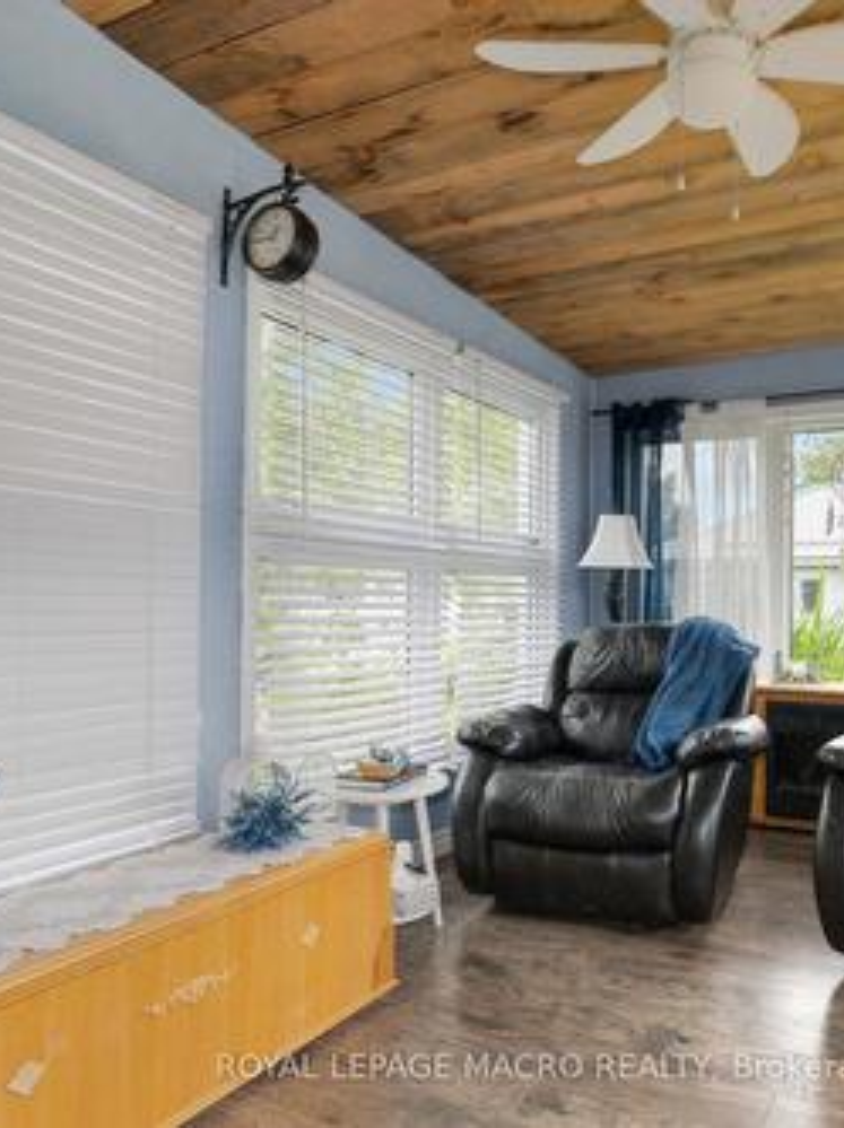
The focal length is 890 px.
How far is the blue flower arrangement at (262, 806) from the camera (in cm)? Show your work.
Edge pixels: (225, 807), (316, 806)
Actual span ≈ 22.9 cm
Apparent span = √((316 - 225)² + (807 - 806)²) = 91 px
Distance = focal length · actual span / apparent span = 890 · 22.9 / 91 = 224.0 cm
